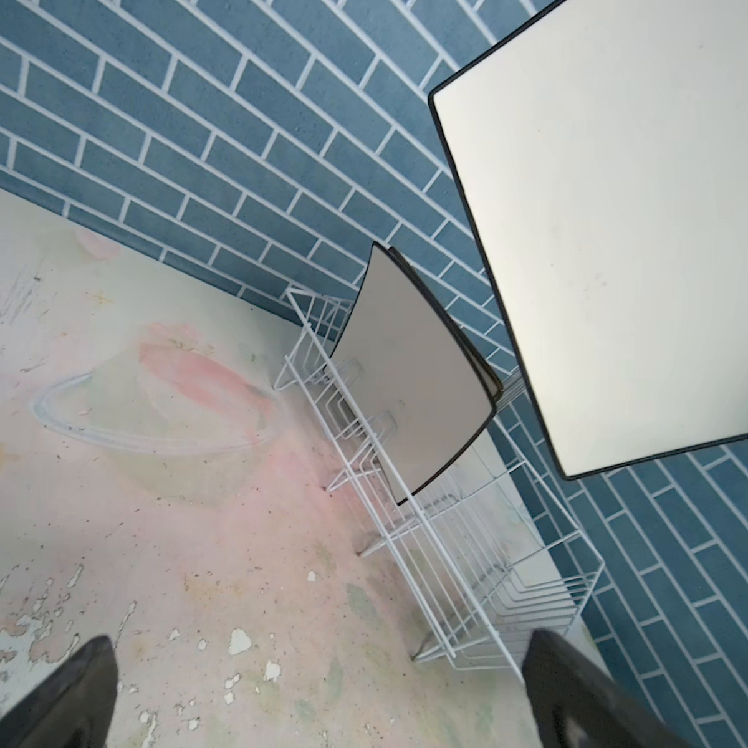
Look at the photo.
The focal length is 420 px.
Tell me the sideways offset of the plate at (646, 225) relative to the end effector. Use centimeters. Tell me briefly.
I'd say 15.3 cm right.

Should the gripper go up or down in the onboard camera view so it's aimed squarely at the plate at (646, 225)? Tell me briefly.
Up, in the camera frame.

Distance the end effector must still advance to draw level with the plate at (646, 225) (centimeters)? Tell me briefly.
Close to 14.4 cm.

